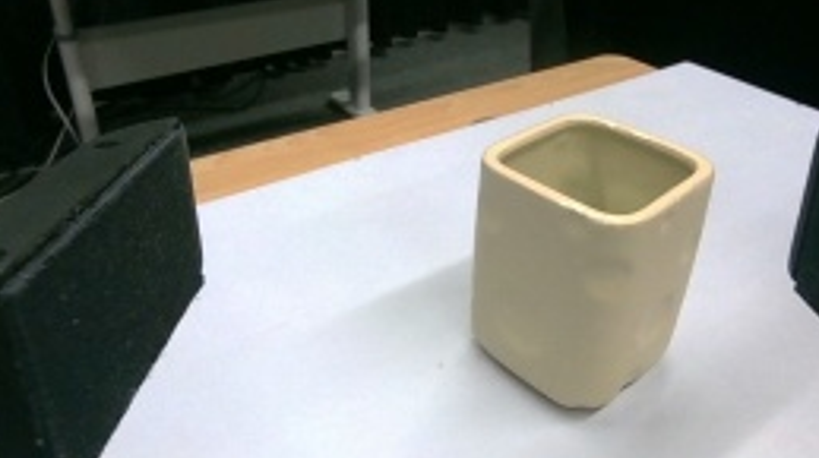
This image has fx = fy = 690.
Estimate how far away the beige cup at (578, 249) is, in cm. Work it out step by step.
Actual span ≈ 13.0 cm
Edge pixels: (542, 393), (610, 124)
Span in the image = √((610 − 542)² + (393 − 124)²) = 277 px
Distance = focal length × actual span ÷ span in the image = 690 × 13.0 ÷ 277 = 32.4 cm
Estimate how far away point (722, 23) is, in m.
1.318
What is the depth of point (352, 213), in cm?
46.0
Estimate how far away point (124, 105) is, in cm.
216.6
